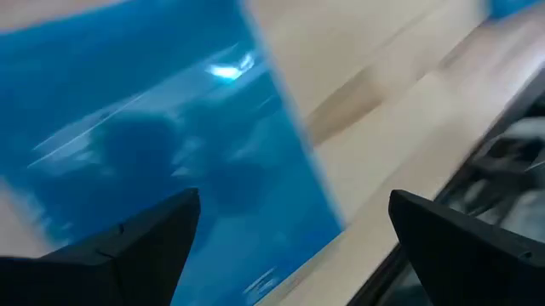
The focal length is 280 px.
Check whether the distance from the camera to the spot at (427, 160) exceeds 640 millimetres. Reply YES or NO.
NO
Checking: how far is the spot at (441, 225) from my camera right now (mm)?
78 millimetres
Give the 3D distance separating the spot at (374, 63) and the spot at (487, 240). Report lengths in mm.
189 millimetres
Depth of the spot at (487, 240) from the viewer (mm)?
66 millimetres
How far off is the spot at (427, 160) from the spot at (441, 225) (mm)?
210 millimetres
